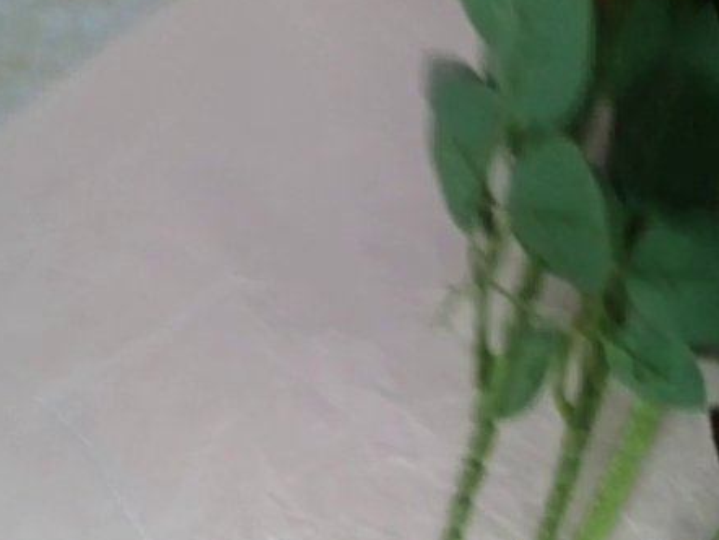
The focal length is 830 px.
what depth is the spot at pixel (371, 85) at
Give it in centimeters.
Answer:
~28.0 centimeters
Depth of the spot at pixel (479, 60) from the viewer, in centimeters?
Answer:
~26.7 centimeters
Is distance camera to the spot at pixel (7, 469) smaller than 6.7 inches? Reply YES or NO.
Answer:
NO
